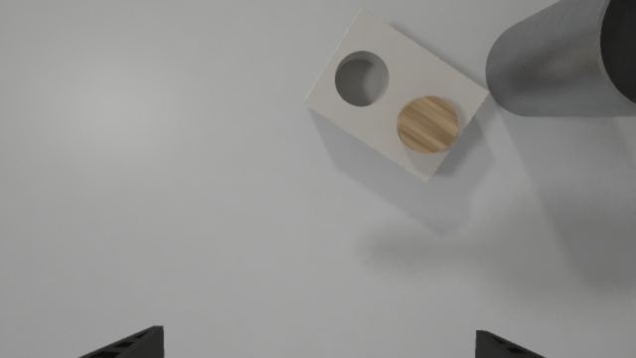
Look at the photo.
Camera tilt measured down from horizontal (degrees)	81°
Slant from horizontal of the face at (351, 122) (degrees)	0°
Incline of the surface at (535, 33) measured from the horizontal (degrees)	90°
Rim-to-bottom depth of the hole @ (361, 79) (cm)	2.6 cm
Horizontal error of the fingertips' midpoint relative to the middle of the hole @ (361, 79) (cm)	9.0 cm
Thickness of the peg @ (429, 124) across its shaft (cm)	2.6 cm
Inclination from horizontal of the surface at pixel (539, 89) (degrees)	90°
